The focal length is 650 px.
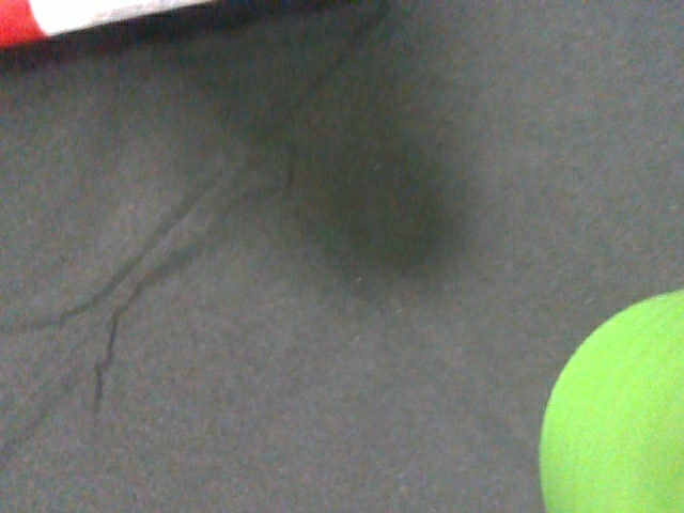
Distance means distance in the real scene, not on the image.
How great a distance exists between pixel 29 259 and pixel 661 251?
217mm

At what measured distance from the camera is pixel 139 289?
227 millimetres

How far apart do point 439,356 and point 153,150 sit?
0.122m

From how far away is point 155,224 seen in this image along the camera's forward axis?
0.746ft

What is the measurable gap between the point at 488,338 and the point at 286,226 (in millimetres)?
80

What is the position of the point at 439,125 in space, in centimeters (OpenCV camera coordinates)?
(3.3, -4.5, 22.4)

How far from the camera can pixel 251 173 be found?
22.6cm

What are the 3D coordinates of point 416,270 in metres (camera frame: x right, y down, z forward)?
(0.025, 0.005, 0.224)

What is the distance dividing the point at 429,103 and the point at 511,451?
12.2cm

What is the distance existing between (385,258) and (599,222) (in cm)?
7.3

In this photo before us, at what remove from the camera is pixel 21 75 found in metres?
0.229

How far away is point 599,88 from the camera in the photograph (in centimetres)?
22.2

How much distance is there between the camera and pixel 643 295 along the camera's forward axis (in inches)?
8.71

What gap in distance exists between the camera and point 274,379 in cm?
22.6

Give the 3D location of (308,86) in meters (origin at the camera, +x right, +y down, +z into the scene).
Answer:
(-0.012, -0.059, 0.225)

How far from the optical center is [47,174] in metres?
0.229

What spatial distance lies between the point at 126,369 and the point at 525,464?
0.462 ft

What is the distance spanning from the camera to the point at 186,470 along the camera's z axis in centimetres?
22.6
